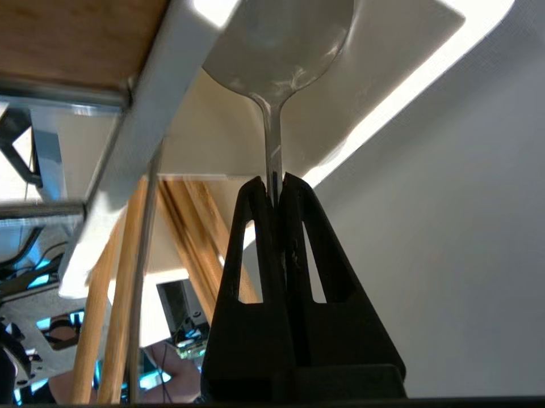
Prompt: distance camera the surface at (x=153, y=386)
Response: About 66.2 inches

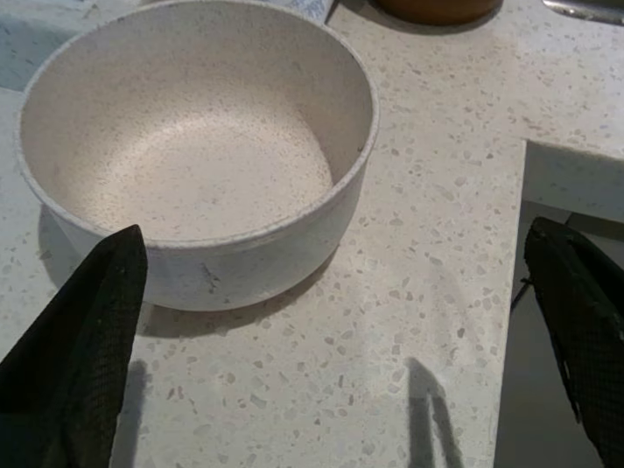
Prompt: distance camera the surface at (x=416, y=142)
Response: About 9.4 inches

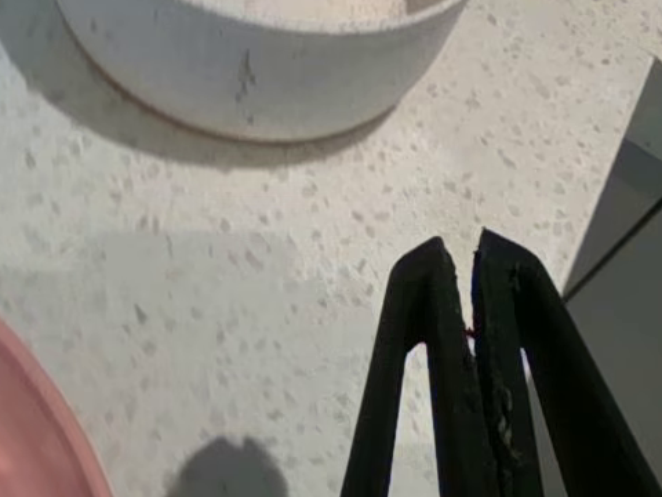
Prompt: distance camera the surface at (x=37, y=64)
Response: About 9.2 inches

